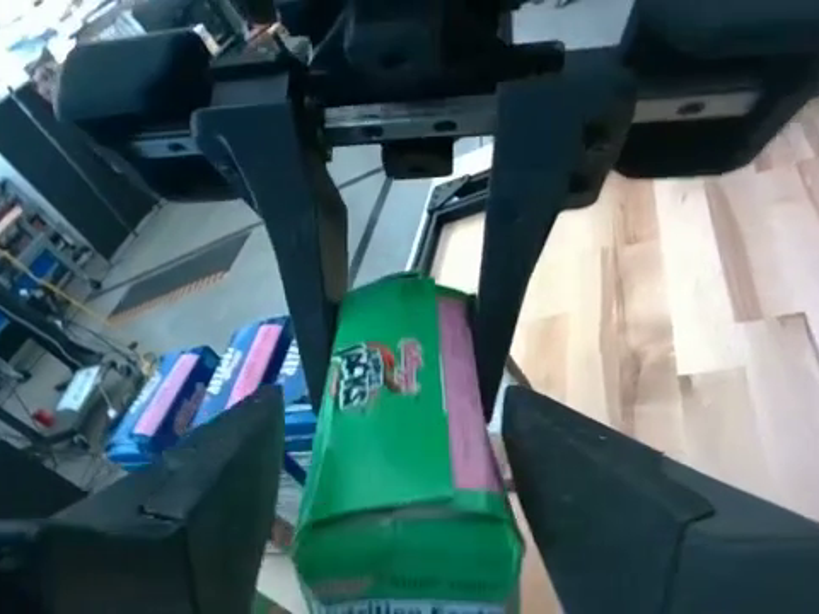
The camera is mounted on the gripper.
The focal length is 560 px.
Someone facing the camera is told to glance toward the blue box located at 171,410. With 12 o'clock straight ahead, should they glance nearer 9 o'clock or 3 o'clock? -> 3 o'clock
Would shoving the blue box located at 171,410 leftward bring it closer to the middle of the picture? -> no
